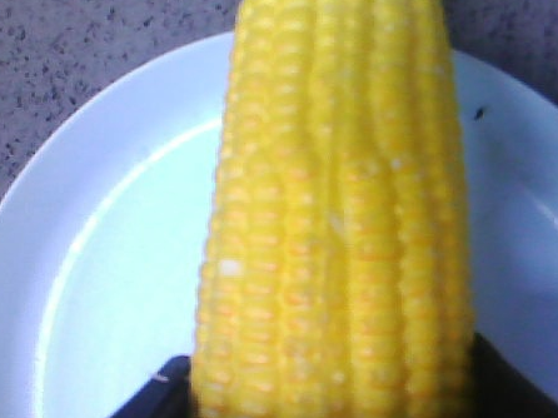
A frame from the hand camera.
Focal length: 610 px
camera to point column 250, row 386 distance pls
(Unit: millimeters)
98 millimeters.
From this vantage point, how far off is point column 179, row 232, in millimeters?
173 millimeters.
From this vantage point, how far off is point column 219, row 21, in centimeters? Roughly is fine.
18 centimeters.
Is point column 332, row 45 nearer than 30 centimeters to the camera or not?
Yes.
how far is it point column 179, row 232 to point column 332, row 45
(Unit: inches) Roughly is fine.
3 inches.
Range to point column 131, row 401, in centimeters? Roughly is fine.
10 centimeters.
